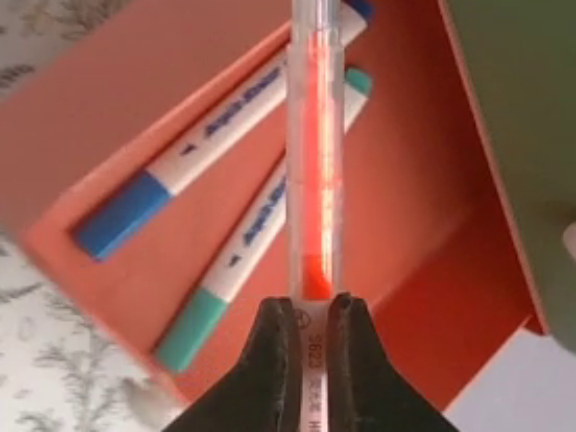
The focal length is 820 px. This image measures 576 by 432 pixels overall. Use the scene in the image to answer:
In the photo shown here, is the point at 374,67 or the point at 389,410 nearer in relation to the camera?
the point at 389,410

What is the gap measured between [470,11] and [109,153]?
92 millimetres

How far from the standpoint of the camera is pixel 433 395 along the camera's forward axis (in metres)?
0.315

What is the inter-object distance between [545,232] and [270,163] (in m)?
0.095

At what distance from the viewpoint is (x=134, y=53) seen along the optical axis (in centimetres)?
20.2

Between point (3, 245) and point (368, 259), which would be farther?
point (368, 259)

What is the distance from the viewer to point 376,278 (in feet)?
1.132

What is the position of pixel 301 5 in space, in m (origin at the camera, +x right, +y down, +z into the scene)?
(0.002, -0.036, 0.139)

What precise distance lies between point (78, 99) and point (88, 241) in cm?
6.0

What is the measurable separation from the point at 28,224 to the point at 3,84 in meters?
0.142

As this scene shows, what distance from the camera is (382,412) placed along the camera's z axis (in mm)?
90

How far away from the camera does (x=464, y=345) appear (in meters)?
0.322

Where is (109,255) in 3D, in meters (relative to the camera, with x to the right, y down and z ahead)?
(-0.053, 0.012, 0.248)

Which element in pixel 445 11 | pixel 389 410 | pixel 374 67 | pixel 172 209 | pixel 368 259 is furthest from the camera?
pixel 368 259

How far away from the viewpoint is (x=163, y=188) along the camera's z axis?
24.9 cm

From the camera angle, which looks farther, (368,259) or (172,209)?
(368,259)

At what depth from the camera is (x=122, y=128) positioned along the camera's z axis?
0.596ft

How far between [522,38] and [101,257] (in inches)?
5.28

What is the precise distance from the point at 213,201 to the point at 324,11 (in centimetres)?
14.4

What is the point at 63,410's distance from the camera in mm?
365

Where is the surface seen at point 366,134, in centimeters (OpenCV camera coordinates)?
(3.0, -3.1, 30.9)

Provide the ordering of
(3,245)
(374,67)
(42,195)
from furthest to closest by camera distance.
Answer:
1. (3,245)
2. (374,67)
3. (42,195)

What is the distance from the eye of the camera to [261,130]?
27.6cm
